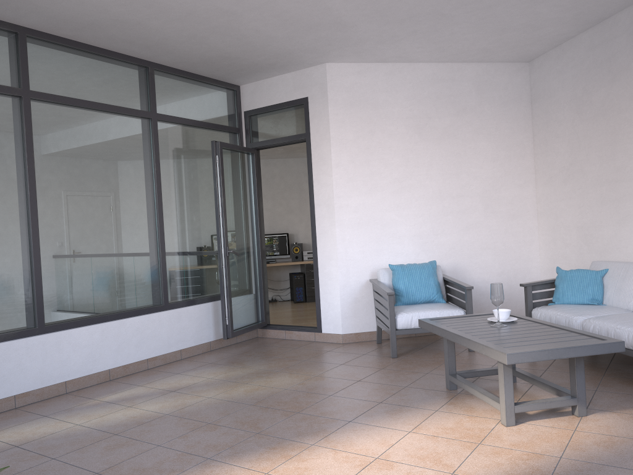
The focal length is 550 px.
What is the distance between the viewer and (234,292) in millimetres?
5743

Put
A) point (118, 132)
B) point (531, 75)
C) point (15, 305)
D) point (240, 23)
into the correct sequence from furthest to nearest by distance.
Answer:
1. point (531, 75)
2. point (118, 132)
3. point (240, 23)
4. point (15, 305)

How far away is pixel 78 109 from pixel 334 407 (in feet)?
10.6

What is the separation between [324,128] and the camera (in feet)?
18.6

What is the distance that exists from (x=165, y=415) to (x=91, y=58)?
3.11 metres

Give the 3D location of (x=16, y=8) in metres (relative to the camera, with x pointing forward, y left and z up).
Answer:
(3.94, 2.15, 1.64)

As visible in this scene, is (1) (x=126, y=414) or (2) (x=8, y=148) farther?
(2) (x=8, y=148)

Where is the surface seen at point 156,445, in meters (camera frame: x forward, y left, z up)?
(3.15, 0.92, -1.20)

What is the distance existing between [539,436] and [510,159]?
3.74 metres

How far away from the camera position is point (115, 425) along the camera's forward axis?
3.54m

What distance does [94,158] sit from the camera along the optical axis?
475 centimetres

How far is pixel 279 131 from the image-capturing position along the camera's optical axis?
605 centimetres

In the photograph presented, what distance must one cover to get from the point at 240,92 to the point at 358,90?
145 centimetres

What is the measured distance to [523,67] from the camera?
605cm

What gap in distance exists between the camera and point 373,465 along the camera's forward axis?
2.72 meters

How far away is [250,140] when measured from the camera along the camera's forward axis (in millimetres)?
6271

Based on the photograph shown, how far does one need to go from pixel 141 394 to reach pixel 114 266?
4.02 feet

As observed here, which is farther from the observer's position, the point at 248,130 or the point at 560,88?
the point at 248,130

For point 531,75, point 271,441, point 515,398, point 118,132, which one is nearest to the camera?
point 271,441

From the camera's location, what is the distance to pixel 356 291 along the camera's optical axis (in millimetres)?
5699

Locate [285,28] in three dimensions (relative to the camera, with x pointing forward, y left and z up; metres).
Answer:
(4.63, 0.26, 1.76)

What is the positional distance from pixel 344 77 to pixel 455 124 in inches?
51.5

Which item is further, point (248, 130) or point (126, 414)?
point (248, 130)
